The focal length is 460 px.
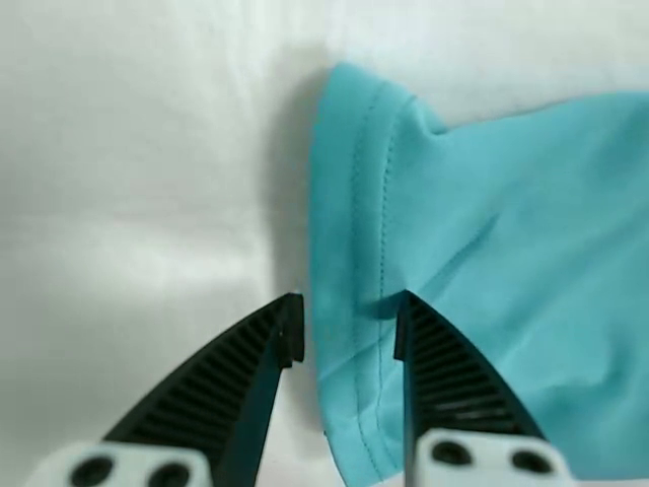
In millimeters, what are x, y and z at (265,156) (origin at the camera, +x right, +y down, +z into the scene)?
(-16, -24, 123)

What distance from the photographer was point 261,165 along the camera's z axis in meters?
0.124

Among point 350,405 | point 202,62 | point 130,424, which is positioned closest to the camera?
point 130,424

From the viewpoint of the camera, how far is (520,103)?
119 millimetres

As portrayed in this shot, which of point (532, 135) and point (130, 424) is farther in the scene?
point (532, 135)

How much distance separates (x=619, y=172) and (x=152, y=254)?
134 mm

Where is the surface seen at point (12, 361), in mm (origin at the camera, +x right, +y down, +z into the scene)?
(-106, 40, 156)

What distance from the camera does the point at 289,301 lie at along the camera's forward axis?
0.407 feet

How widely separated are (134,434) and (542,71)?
12.1cm

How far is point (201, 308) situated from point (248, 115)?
6.5 cm

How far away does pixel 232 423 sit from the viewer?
0.085 m

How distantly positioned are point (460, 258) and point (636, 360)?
81mm

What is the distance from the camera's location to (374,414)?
0.532 ft

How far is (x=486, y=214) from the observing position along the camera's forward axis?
5.12 inches

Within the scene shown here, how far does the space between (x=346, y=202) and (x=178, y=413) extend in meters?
0.065

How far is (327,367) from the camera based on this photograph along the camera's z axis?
0.151 meters

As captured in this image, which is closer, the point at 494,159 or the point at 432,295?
the point at 494,159

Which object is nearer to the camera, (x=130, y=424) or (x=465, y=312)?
(x=130, y=424)

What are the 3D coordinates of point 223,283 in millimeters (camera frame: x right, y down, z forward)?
(-31, 12, 143)

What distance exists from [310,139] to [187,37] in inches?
1.49

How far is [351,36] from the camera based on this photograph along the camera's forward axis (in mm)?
109

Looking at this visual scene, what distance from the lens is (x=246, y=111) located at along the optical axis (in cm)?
11.6

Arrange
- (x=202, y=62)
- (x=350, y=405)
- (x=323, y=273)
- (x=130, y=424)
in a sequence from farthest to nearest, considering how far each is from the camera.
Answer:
(x=350, y=405) > (x=323, y=273) > (x=202, y=62) > (x=130, y=424)
